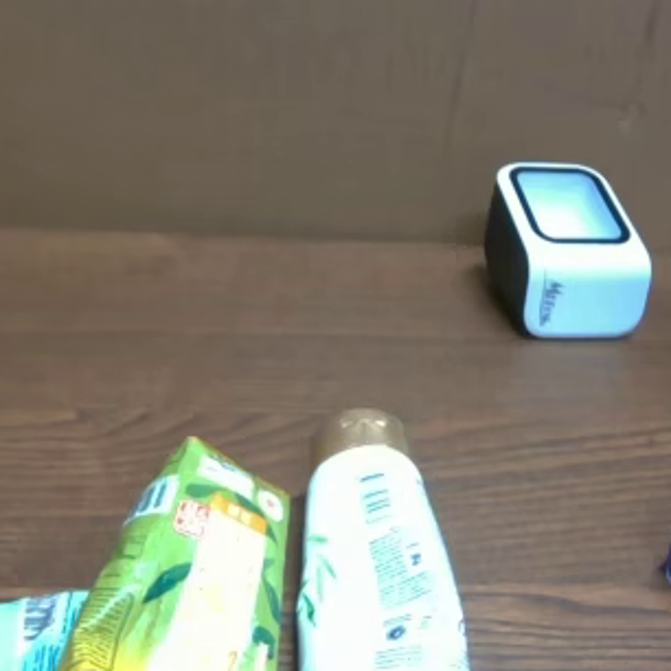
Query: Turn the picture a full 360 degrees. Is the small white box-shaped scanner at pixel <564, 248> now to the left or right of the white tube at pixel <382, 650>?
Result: right
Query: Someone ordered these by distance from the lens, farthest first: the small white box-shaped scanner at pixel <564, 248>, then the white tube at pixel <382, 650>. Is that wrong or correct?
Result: correct
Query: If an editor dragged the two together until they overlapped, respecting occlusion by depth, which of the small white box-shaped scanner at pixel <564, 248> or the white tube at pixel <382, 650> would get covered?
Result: the small white box-shaped scanner
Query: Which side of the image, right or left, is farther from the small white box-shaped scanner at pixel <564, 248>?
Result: left
